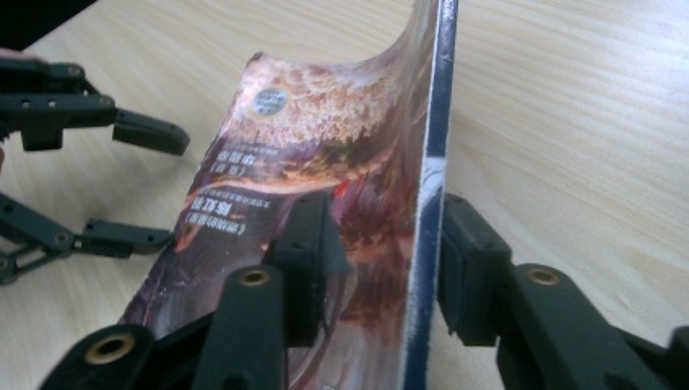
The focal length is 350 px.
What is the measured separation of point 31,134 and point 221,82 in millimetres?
121

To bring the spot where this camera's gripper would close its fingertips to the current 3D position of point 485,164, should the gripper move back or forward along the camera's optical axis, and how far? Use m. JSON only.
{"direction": "forward", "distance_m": 0.066}

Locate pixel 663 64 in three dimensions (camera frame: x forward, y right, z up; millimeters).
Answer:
(186, 169, 69)

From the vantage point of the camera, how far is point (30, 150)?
0.199 m

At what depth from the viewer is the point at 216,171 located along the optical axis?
213 millimetres

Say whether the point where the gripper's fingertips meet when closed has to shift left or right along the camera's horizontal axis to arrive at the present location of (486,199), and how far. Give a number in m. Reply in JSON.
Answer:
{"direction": "right", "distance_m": 0.059}

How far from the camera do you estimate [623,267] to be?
141mm

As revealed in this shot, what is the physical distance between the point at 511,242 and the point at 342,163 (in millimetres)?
92

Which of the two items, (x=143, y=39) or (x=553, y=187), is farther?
(x=143, y=39)

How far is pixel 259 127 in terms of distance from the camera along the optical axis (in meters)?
0.227

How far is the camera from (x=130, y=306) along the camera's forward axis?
0.183 meters

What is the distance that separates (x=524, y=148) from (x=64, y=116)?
9.34 inches

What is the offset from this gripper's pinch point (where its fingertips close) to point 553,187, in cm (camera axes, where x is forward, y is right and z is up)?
(5.2, 8.9, 1.0)

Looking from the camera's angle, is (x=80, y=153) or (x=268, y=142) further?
(x=80, y=153)

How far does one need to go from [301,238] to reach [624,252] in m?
0.141

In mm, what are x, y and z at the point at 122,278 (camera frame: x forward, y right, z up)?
(198, -125, -47)

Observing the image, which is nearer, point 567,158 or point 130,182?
point 567,158

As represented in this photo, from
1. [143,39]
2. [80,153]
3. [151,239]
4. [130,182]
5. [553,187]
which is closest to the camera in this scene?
[553,187]

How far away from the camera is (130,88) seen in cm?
29.1

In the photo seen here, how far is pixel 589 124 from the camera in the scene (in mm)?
178

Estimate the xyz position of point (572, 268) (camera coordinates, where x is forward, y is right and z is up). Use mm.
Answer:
(145, 94, -31)

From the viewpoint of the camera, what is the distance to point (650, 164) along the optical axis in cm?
16.0

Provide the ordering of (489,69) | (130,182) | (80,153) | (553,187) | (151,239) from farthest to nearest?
1. (80,153)
2. (130,182)
3. (489,69)
4. (151,239)
5. (553,187)

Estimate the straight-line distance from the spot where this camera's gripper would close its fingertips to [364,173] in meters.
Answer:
0.074

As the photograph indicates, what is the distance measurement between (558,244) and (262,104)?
190mm

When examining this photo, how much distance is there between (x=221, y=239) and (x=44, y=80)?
123 mm

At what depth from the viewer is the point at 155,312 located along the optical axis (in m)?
0.174
